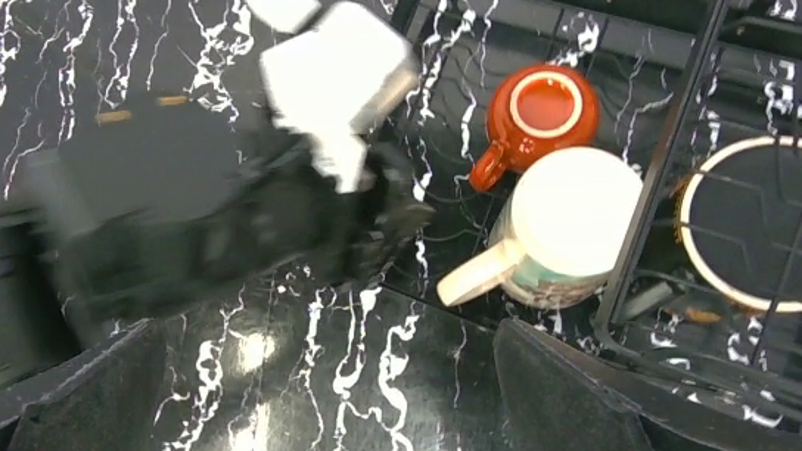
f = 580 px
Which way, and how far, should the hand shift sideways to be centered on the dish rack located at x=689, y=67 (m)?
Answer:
right 0.154 metres
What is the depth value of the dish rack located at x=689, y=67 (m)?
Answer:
roughly 0.246 metres
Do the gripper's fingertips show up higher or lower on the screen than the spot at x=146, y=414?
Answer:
higher
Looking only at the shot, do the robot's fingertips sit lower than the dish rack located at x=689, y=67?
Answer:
yes
